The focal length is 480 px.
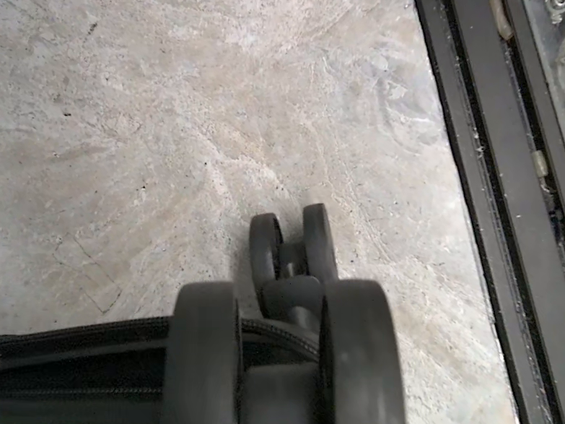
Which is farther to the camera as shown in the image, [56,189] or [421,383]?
[56,189]

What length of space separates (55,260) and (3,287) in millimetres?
42

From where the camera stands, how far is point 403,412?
0.211 ft

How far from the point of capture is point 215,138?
1.022 feet

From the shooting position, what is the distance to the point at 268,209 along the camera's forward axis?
0.303 meters

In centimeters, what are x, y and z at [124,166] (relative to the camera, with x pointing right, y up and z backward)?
(-10.5, 2.8, -32.1)

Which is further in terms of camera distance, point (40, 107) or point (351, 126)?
point (40, 107)

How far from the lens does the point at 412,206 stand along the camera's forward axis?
28.9cm

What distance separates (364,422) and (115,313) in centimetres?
28.0

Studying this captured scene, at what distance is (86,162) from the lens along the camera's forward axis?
1.068 ft

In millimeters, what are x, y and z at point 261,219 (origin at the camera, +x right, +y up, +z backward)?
(-12, -4, -283)

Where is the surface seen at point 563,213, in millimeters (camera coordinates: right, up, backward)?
(159, 0, -274)

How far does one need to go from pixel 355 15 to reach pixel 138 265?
20.3 cm

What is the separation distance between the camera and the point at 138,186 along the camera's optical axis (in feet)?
1.043

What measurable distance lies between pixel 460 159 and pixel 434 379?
120 millimetres

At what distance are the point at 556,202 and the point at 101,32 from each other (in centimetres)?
30.8

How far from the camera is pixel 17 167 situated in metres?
0.334

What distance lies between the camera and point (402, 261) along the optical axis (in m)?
0.288

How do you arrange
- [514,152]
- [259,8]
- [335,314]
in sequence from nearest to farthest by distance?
[335,314]
[514,152]
[259,8]

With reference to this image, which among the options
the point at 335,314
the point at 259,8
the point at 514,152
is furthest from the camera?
the point at 259,8

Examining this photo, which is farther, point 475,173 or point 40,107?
point 40,107

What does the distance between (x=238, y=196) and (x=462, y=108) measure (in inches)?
5.69

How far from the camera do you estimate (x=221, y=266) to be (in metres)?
0.305
